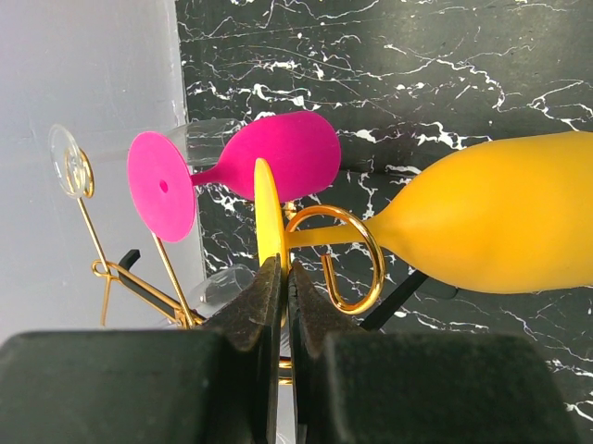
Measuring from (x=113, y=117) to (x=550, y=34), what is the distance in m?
0.583

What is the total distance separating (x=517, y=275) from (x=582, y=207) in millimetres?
37

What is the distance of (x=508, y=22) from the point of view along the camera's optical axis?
323 millimetres

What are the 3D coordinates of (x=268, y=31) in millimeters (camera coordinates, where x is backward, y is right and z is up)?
(-488, -29, 261)

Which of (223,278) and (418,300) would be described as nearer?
(418,300)

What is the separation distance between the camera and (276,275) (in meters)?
0.124

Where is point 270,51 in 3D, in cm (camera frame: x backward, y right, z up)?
(-49.6, -2.7, 23.8)

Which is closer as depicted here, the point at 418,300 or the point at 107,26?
the point at 418,300

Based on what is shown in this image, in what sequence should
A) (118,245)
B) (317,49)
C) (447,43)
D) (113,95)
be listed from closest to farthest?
(447,43)
(317,49)
(113,95)
(118,245)

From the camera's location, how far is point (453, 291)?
16.50 inches

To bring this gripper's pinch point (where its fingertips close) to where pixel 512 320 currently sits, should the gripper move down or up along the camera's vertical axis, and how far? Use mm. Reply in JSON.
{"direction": "down", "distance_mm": 88}

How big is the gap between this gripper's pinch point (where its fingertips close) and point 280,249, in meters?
0.013

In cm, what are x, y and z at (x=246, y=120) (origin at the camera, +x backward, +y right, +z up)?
(-56.3, -6.6, 16.1)

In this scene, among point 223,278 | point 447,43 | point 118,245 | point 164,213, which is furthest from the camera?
point 118,245

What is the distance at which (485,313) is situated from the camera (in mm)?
416

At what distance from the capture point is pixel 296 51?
470 mm

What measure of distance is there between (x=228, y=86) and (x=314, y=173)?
32.4 cm

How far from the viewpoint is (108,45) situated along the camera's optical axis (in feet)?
1.826

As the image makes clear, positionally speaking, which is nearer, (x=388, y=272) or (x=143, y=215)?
(x=143, y=215)

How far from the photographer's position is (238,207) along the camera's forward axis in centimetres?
63.8

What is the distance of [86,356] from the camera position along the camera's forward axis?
32mm

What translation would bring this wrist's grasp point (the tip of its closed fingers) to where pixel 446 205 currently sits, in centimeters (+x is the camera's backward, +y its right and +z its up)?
(-0.8, 7.0, 2.7)

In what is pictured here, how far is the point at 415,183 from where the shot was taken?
0.579ft

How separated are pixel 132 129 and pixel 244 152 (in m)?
0.420

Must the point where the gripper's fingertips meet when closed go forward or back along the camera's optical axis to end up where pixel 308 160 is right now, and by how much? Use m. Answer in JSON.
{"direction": "forward", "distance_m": 0.159}

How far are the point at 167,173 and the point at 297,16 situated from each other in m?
0.328

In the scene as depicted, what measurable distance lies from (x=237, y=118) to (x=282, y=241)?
1.560 ft
